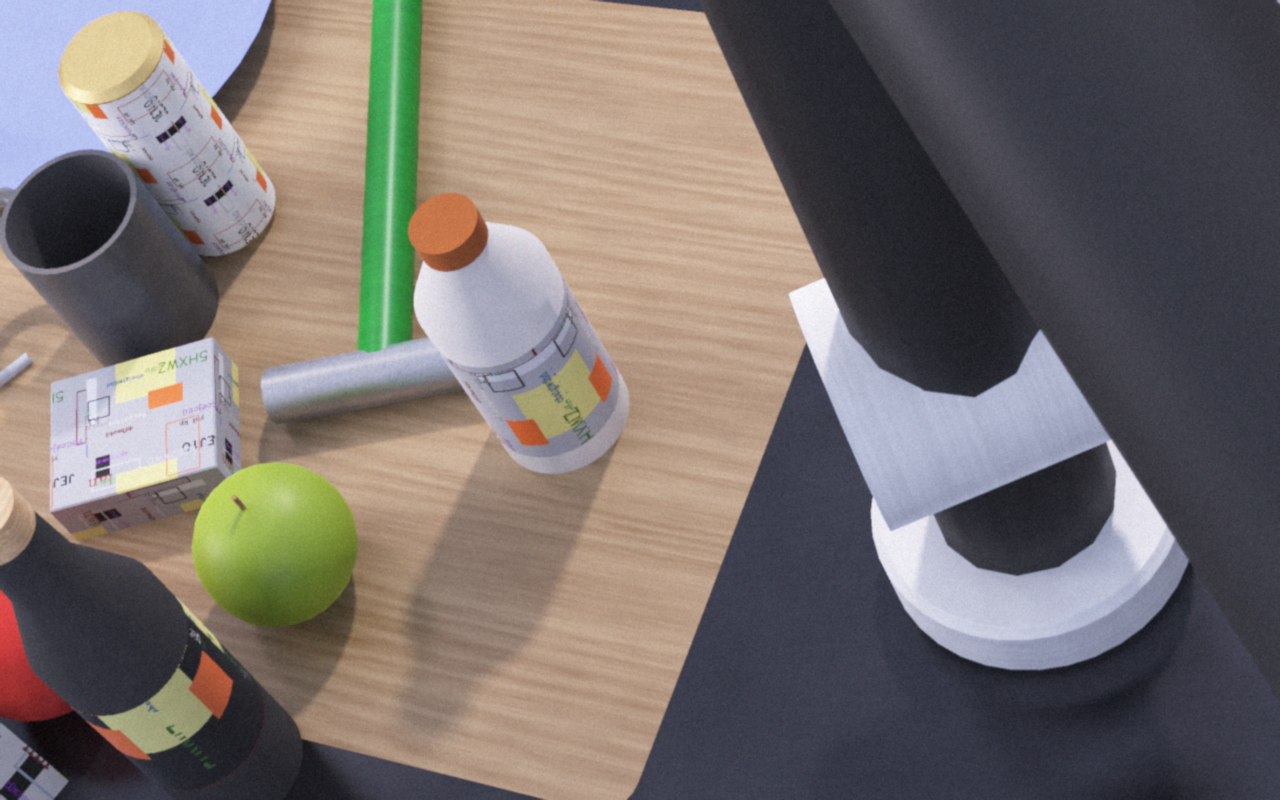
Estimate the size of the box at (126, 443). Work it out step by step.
Real size ≈ 9.0 cm
Edge pixels: (50, 465), (238, 413)
Size in the image = √((238 - 50)² + (465 - 413)²) = 195 px
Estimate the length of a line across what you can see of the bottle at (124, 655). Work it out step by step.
Real size ≈ 5.9 cm
Edge pixels: (76, 710), (177, 598)
Size in the image = √((177 - 76)² + (710 - 598)²) = 151 px
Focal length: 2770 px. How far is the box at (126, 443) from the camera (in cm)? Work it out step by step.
Distance from the camera = focal length × real size / size in the image = 2770 × 9.0 / 195 = 127.8 cm
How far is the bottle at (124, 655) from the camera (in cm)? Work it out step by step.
Distance from the camera = focal length × real size / size in the image = 2770 × 5.9 / 151 = 108.2 cm
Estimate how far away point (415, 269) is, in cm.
131.7
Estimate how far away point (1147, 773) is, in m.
1.075
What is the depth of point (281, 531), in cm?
118.3
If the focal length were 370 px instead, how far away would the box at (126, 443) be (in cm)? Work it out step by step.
Distance from the camera = focal length × real size / size in the image = 370 × 9.0 / 195 = 17.1 cm
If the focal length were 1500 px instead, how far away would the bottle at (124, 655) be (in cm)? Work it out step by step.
Distance from the camera = focal length × real size / size in the image = 1500 × 5.9 / 151 = 58.6 cm
